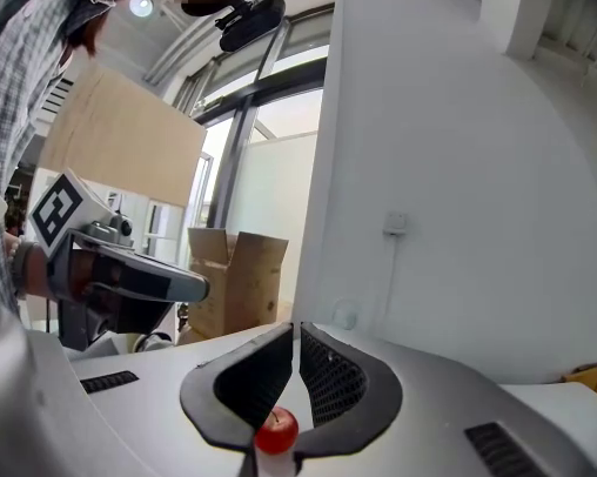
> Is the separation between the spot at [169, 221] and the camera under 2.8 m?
yes
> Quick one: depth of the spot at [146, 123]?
0.799 m or so.
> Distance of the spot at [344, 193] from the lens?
The camera is 0.729 m from the spot at [344, 193].
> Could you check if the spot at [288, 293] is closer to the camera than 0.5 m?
no
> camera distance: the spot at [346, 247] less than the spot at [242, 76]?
yes
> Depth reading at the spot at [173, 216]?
About 1.152 m.
